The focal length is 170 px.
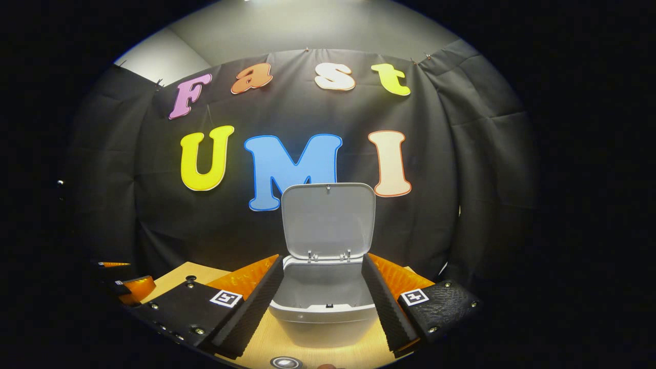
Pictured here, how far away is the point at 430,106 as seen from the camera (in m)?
0.667

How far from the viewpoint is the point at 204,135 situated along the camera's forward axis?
529 mm

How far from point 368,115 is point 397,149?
0.692 feet

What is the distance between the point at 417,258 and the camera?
1.992ft

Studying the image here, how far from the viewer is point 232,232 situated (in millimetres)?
570

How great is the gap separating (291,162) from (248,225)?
327 mm

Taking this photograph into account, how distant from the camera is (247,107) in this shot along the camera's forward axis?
1.885 feet

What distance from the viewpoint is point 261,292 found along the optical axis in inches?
3.22

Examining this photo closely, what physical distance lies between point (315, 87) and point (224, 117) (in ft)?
1.423

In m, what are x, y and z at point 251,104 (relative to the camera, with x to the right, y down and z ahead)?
(-0.328, -0.415, 0.577)

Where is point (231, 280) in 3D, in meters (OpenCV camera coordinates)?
(-0.067, 0.074, 0.084)

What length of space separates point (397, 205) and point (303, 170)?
395mm

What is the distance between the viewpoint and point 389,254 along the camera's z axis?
600 mm

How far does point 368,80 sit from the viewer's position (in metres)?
0.662

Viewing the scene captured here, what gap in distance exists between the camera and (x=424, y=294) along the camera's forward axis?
0.202 ft

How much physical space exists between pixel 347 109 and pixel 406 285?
70.9cm

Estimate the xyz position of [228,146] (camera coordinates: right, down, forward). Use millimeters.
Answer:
(-392, -192, 554)

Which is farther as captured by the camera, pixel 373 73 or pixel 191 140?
pixel 373 73

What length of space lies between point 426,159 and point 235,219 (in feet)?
2.817
